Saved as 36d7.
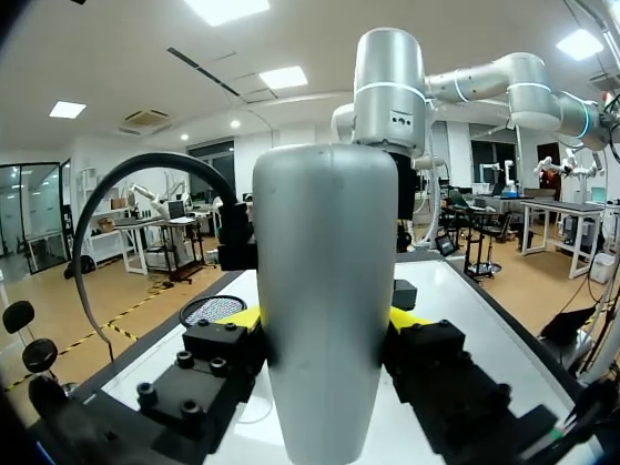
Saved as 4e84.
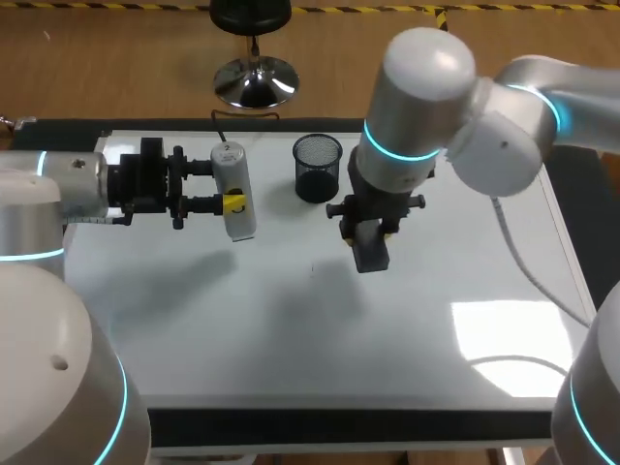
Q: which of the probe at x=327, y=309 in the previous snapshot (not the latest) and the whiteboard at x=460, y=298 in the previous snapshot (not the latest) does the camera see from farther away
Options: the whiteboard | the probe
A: the whiteboard
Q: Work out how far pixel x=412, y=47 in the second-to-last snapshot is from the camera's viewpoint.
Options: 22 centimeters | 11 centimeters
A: 22 centimeters
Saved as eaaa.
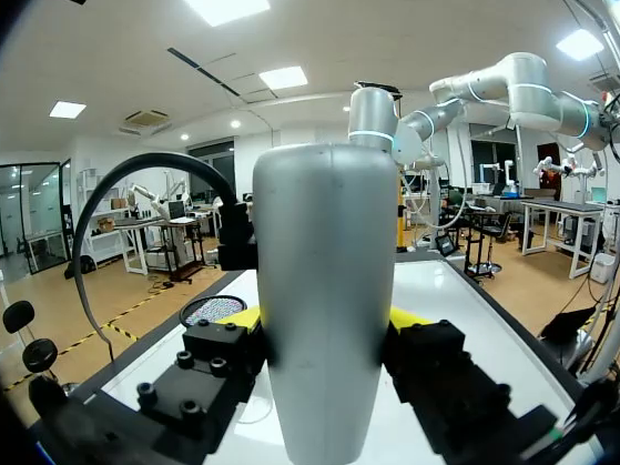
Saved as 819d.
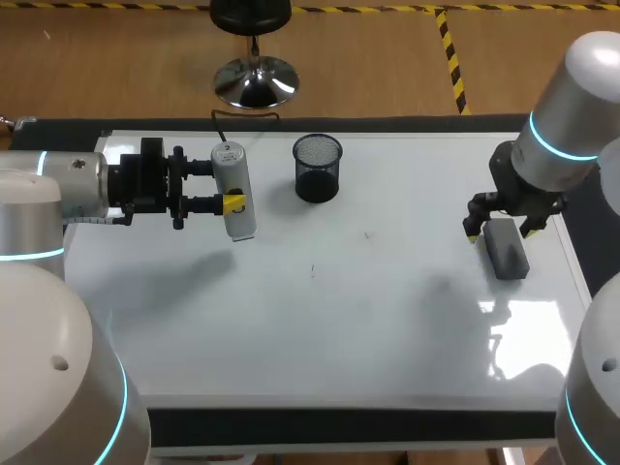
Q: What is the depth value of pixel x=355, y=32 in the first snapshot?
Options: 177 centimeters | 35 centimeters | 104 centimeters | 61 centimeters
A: 177 centimeters
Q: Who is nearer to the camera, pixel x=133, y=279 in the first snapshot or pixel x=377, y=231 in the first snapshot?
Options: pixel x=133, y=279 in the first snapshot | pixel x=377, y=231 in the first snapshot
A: pixel x=377, y=231 in the first snapshot
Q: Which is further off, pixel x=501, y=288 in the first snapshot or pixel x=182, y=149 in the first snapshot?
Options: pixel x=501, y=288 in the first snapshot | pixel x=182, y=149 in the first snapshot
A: pixel x=182, y=149 in the first snapshot
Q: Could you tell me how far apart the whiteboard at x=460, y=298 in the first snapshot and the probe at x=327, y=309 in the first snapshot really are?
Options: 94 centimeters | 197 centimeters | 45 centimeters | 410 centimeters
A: 45 centimeters
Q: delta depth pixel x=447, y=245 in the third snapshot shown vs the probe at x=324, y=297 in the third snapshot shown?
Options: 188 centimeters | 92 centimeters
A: 188 centimeters
